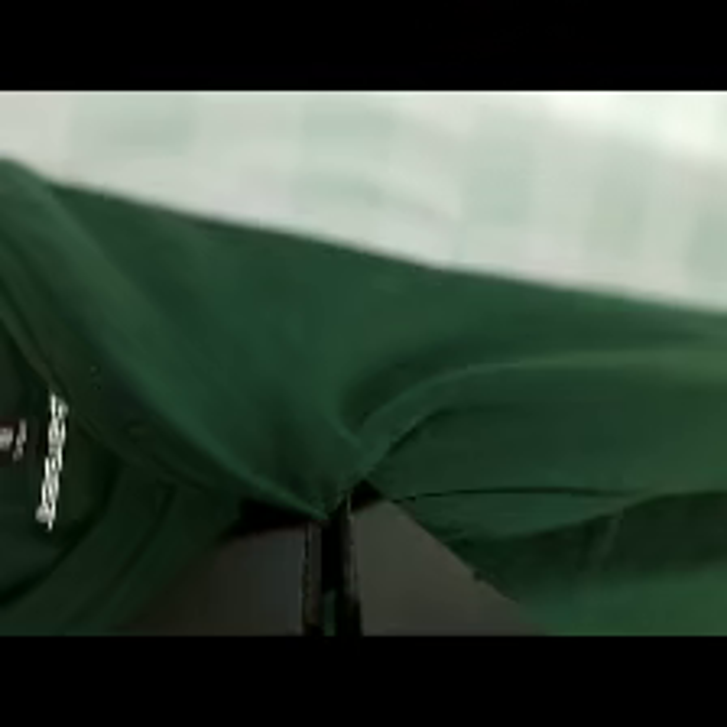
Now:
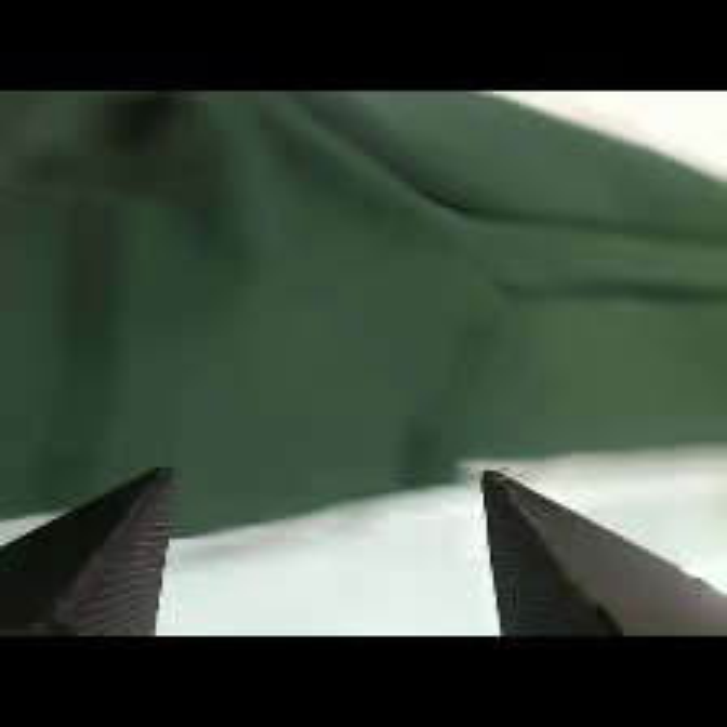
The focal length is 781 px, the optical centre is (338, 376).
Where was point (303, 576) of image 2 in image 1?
out of view
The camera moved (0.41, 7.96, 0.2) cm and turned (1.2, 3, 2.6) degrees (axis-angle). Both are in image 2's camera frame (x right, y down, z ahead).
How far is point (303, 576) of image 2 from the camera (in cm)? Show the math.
Same point in image 1: out of view, so can't triangulate
Depth ≈ 33.4 cm
